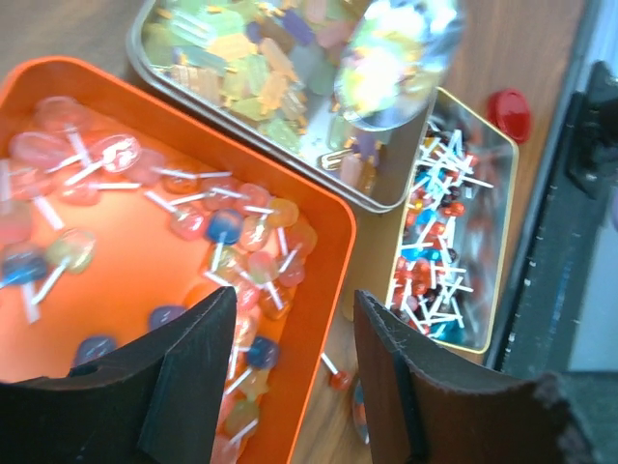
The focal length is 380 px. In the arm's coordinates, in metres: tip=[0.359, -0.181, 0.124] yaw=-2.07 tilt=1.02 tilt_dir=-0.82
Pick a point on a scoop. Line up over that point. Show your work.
Scoop: at (398, 55)
Going straight down, the gripper lands at: (223, 287)
Gap right in the picture ≈ 0.079 m
Gap up in the picture ≈ 0.139 m
Picture right, in the arm's axes = (cos(yaw), sin(yaw)) = (cos(-2.07), sin(-2.07)) = (-0.479, -0.878)
Picture up, in the arm's axes = (-sin(yaw), cos(yaw)) = (0.878, -0.479)
Move = gap right × picture right + gap up × picture up = 0.079 × (-0.479, -0.878) + 0.139 × (0.878, -0.479) = (0.084, -0.136) m
New position = tip + move = (0.359, -0.181) + (0.084, -0.136) = (0.443, -0.317) m
Length of the move = √(0.084² + (-0.136)²) = 0.160 m
Already lined up (within 0.02 m)? 0.160 ≥ 0.02, so no
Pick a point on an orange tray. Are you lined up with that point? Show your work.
Orange tray: at (142, 270)
Going straight down, the gripper lands at: (223, 287)
Gap right in the picture ≈ -0.049 m
Gap up in the picture ≈ 0.010 m
Picture right, in the arm's axes = (cos(yaw), sin(yaw)) = (cos(-2.07), sin(-2.07)) = (-0.479, -0.878)
Picture up, in the arm's axes = (-sin(yaw), cos(yaw)) = (0.878, -0.479)
Move = gap right × picture right + gap up × picture up = -0.049 × (-0.479, -0.878) + 0.010 × (0.878, -0.479) = (0.032, 0.038) m
New position = tip + move = (0.359, -0.181) + (0.032, 0.038) = (0.391, -0.143) m
Length of the move = √(0.032² + 0.038²) = 0.050 m
Lined up (within 0.02 m)? 0.050 ≥ 0.02, so no
